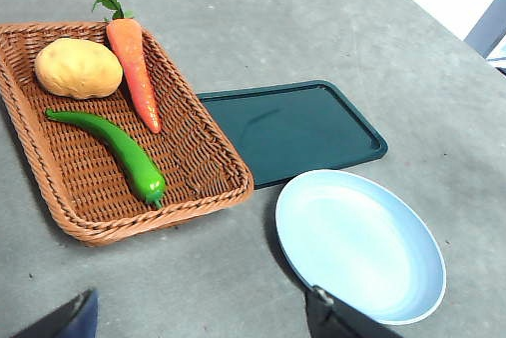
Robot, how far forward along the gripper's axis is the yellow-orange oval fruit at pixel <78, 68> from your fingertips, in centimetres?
~39.5 centimetres
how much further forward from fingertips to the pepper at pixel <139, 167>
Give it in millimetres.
~322 millimetres
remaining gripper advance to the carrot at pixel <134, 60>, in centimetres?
~43.5 centimetres
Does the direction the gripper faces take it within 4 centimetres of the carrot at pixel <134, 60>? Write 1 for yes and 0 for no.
0
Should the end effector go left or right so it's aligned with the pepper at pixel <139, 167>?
left
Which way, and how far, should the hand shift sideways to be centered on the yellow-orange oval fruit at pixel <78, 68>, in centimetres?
13.3 centimetres left
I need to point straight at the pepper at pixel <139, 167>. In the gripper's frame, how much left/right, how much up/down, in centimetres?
6.4 centimetres left, 4.4 centimetres down
